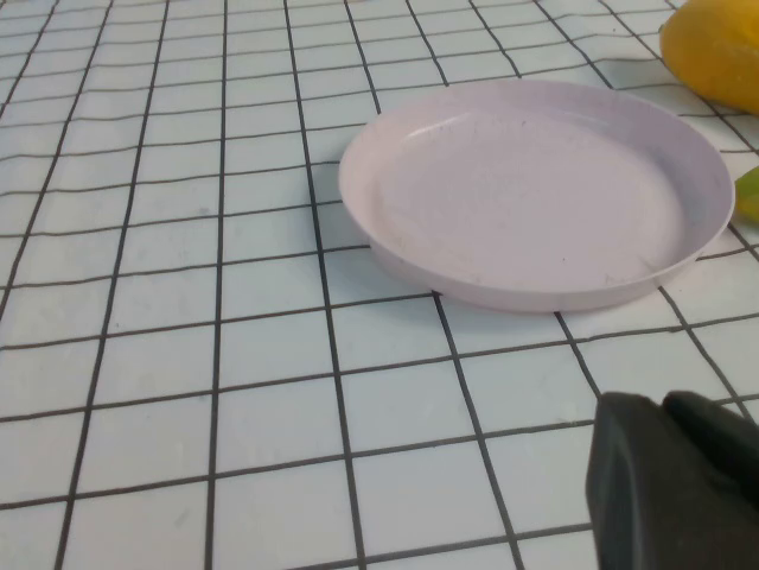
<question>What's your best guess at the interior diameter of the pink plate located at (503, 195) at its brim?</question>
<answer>About 17.3 centimetres.</answer>
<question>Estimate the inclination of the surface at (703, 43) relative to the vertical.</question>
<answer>About 16 degrees.</answer>
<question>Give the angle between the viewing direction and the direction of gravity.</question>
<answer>About 49 degrees.</answer>
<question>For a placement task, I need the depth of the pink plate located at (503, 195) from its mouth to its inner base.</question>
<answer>About 1.6 centimetres.</answer>
